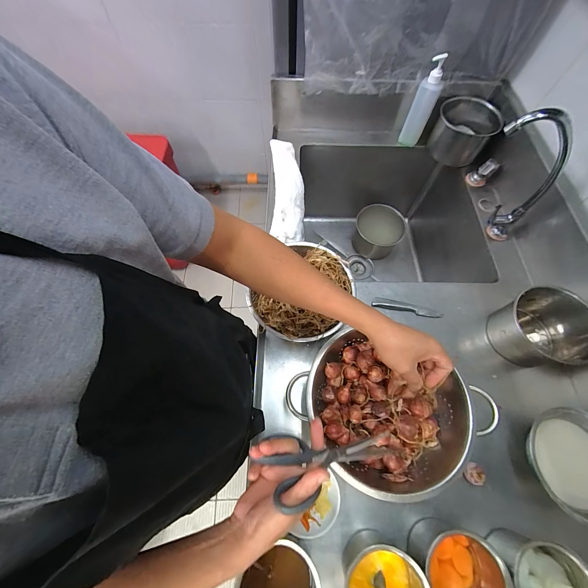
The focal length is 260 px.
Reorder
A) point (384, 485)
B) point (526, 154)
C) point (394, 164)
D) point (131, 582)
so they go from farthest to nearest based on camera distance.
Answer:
point (394, 164) → point (526, 154) → point (384, 485) → point (131, 582)

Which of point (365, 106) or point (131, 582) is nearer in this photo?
point (131, 582)

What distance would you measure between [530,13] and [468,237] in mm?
597

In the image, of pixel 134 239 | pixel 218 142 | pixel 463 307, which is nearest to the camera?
pixel 134 239

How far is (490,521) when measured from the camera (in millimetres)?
461

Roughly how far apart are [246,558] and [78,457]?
231 millimetres

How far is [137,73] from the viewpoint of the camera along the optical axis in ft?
4.35

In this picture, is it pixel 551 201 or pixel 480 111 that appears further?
pixel 480 111

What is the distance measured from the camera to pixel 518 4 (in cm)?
63.5

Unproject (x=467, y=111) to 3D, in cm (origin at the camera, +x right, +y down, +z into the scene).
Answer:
(54.3, -56.9, 81.6)

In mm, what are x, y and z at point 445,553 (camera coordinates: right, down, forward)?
(246, 421, 423)

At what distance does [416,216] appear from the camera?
3.702 feet

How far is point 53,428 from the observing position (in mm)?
155

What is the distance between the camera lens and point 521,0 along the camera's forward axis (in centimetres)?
63.1

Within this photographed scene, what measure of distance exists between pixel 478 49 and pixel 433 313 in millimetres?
724

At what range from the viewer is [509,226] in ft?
2.32

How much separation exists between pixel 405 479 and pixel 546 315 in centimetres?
46.9

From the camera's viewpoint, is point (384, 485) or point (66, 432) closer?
point (66, 432)

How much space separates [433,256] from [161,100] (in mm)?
1634

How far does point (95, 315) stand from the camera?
0.17 m

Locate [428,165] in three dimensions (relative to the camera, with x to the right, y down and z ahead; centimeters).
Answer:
(45.2, -43.1, 87.8)

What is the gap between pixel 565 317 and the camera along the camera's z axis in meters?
0.53

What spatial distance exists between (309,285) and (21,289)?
26.9 centimetres
